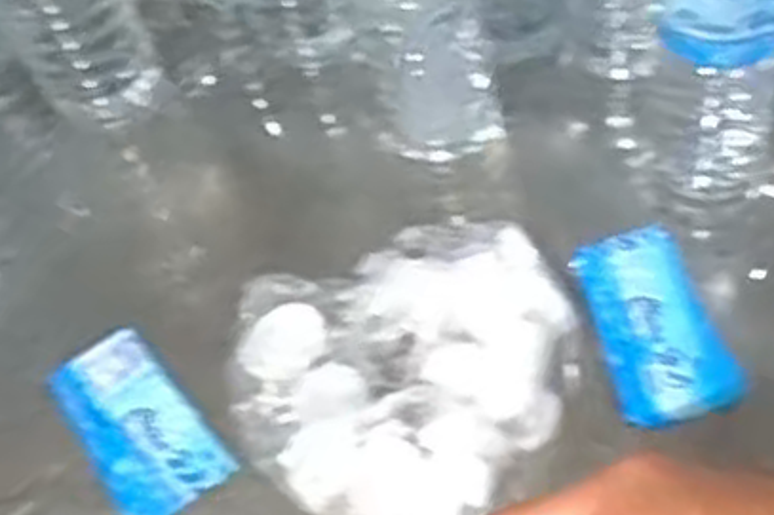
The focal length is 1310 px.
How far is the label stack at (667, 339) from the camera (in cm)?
63.6
